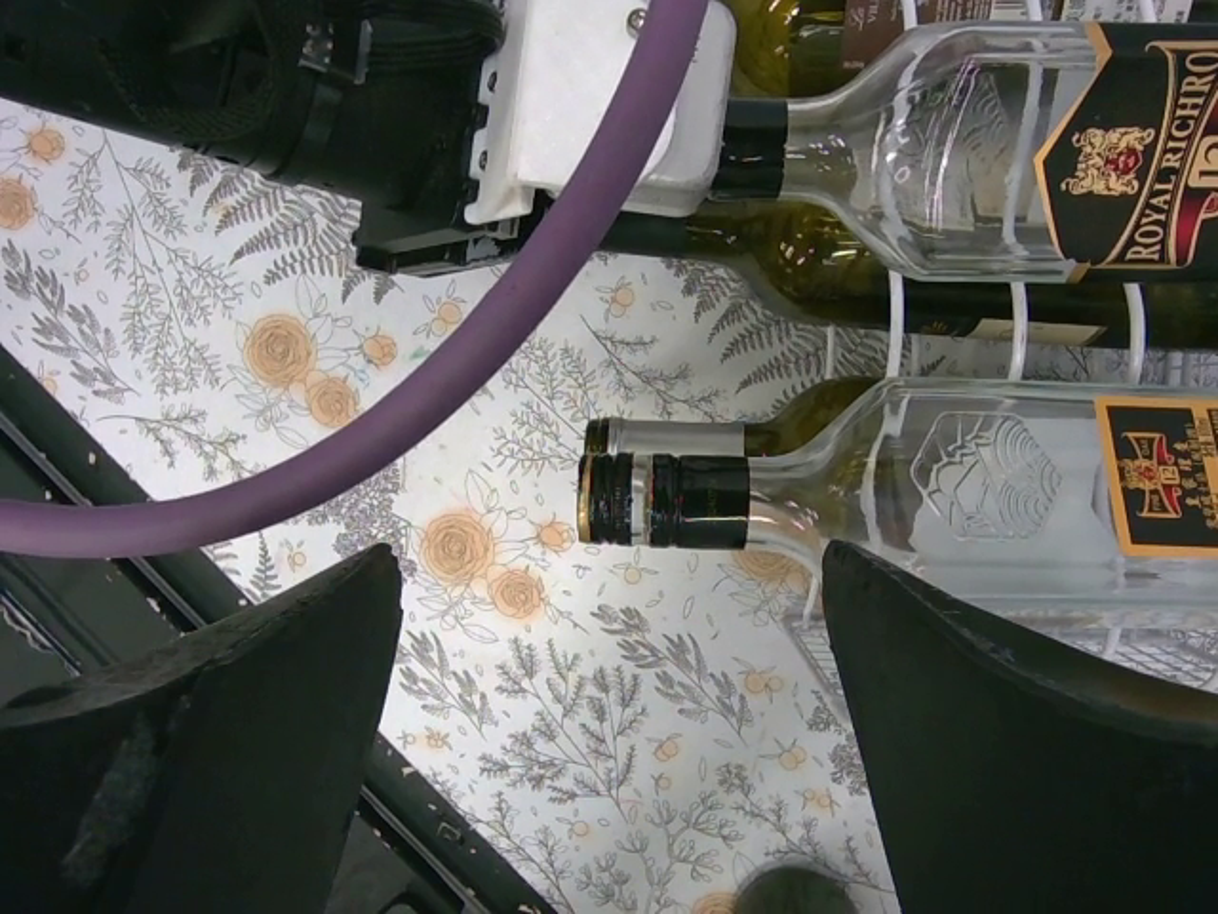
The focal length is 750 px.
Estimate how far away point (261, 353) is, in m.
0.413
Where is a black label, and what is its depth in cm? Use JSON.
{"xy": [1161, 446], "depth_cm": 19.9}
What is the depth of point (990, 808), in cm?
8.3
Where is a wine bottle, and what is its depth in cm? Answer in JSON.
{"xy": [962, 157], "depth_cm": 19.3}
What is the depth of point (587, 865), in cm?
42.2
